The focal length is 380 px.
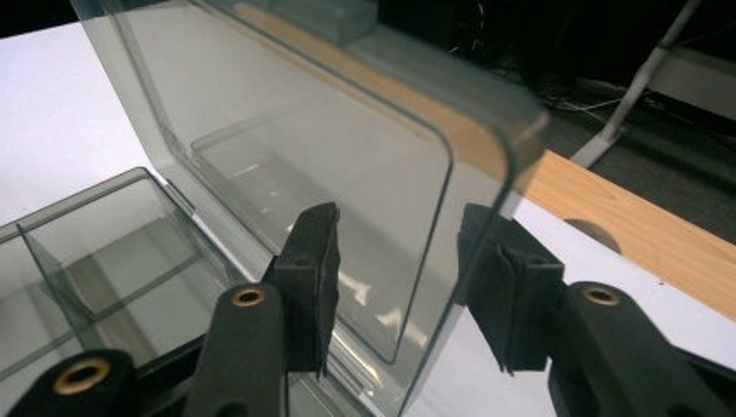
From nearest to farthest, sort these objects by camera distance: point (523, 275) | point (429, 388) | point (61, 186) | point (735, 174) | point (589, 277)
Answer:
point (523, 275) → point (429, 388) → point (589, 277) → point (61, 186) → point (735, 174)

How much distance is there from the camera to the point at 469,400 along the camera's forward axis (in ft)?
0.60

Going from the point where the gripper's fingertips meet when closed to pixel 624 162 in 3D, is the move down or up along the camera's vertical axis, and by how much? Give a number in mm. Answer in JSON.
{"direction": "up", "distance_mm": 173}

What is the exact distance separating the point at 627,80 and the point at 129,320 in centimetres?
192.3

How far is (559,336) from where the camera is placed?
6.9cm

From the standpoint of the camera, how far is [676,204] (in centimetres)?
123.3

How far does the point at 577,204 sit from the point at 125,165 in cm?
35.4

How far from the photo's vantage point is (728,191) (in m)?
1.28

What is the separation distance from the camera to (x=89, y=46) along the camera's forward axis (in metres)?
0.39

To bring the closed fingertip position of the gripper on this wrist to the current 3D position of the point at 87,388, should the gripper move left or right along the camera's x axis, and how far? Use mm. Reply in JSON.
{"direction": "left", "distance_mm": 46}

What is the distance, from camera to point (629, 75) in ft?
5.07

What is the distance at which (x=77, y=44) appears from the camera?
39.6cm

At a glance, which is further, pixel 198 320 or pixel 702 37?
pixel 702 37

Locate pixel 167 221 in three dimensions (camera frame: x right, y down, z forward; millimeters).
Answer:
(-130, 9, 245)

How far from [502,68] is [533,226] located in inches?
68.07

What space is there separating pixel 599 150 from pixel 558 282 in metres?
1.54

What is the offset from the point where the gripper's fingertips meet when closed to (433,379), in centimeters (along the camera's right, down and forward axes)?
(2.4, 8.0, 7.8)

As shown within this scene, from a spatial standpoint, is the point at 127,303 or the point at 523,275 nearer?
the point at 523,275

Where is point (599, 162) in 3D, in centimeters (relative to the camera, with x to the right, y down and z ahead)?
(83.5, -16.5, 134.9)

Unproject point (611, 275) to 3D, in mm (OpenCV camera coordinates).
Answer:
(156, 43, 239)

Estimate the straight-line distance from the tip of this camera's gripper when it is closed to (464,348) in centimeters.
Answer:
12.1

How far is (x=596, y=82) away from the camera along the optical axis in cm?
163.7

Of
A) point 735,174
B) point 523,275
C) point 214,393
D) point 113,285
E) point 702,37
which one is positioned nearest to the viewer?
point 214,393

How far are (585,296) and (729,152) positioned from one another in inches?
76.41

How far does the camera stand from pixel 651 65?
1185mm

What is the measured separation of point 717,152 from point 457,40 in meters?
1.08
